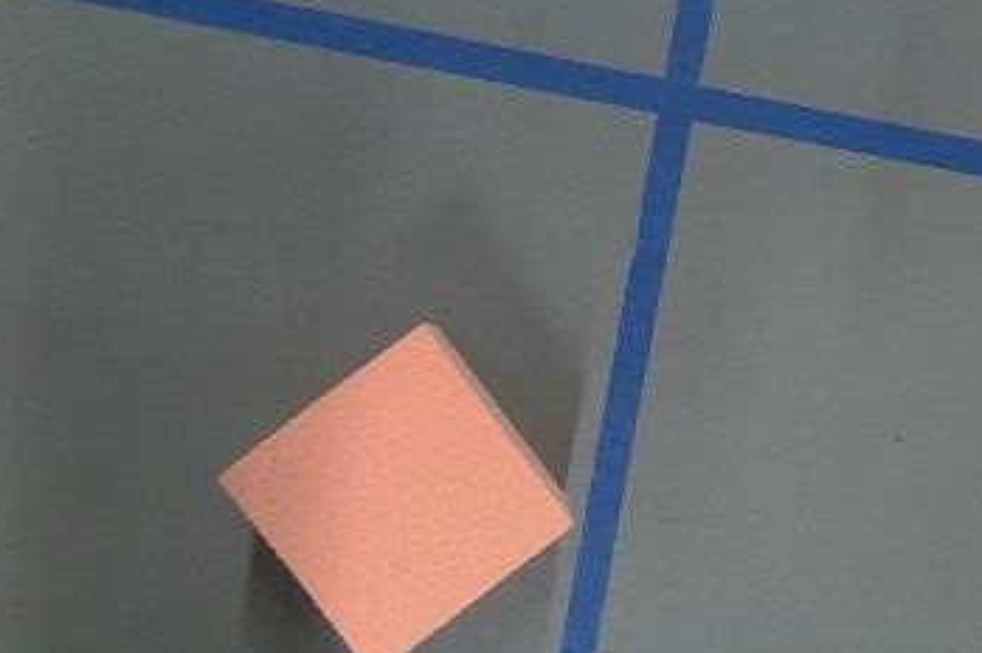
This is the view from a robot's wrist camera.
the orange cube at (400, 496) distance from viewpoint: 307 millimetres
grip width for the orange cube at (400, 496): 62 millimetres
